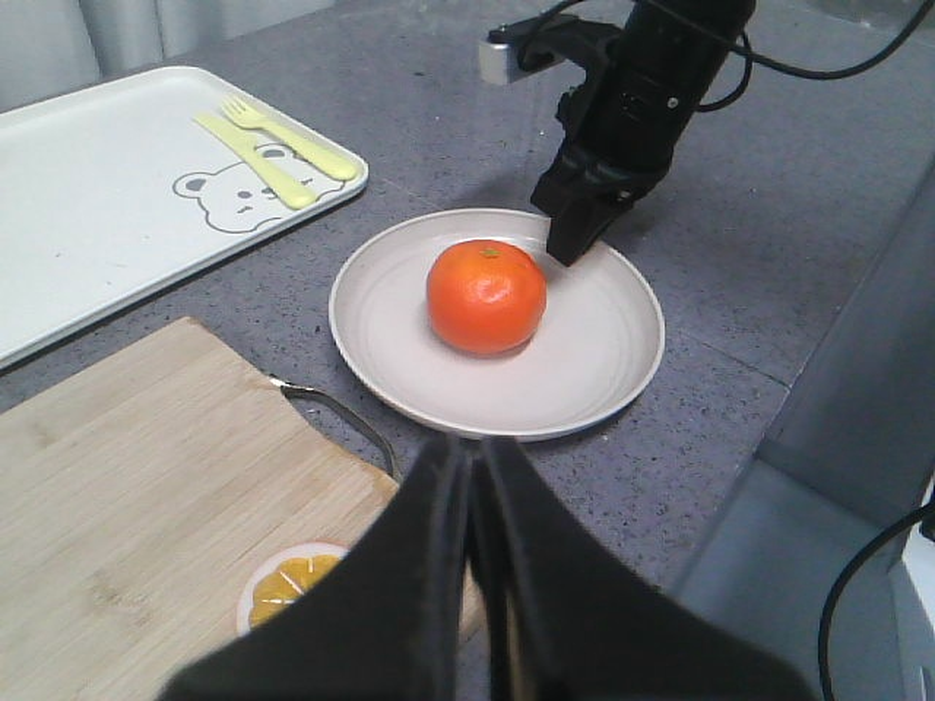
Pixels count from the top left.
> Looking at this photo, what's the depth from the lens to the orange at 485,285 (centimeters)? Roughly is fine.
40 centimeters
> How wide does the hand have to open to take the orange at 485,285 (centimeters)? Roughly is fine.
7 centimeters
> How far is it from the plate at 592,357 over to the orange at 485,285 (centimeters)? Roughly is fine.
8 centimeters
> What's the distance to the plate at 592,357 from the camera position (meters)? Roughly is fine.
0.43 meters
